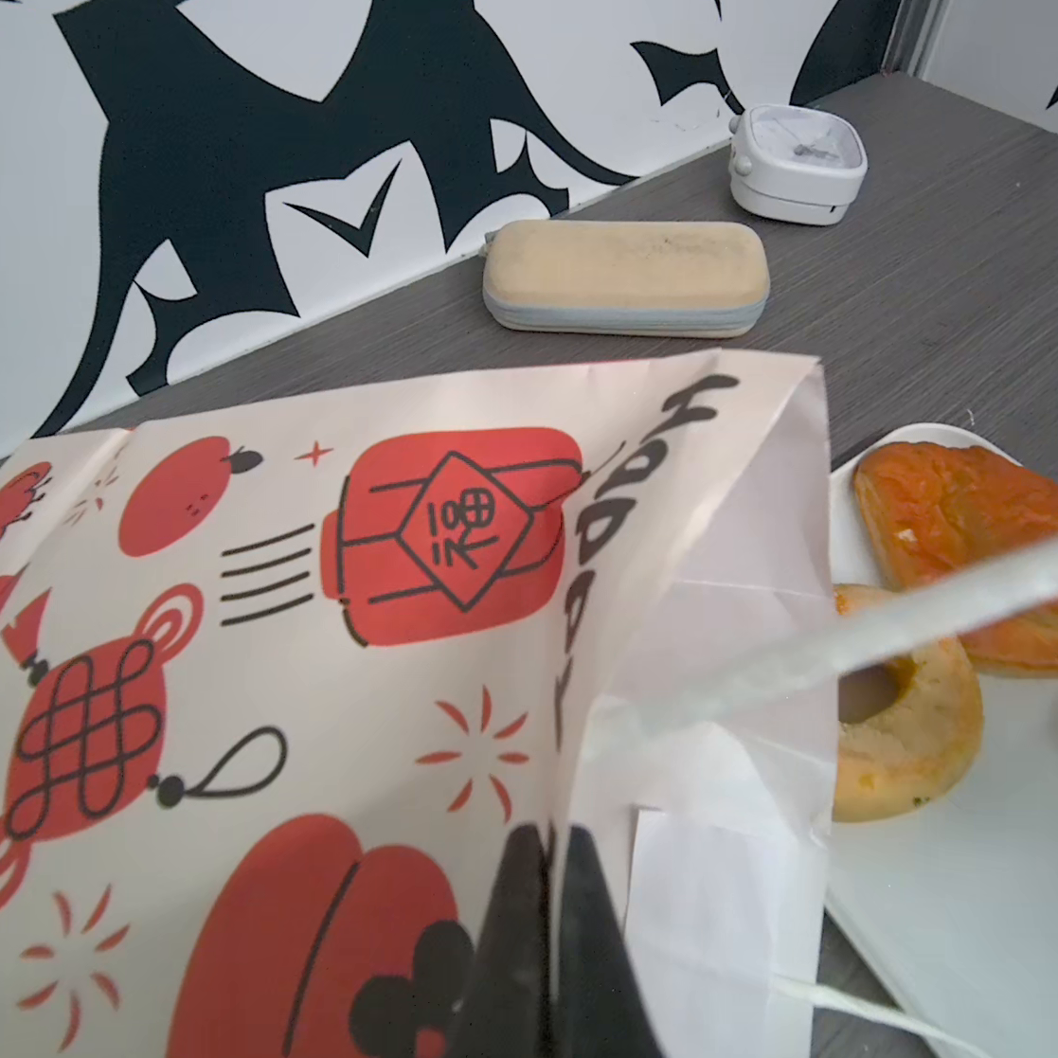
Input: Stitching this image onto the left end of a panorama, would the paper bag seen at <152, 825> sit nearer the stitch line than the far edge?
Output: no
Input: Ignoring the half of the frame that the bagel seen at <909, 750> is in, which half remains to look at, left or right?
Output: left
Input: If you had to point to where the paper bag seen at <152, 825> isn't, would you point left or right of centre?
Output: right
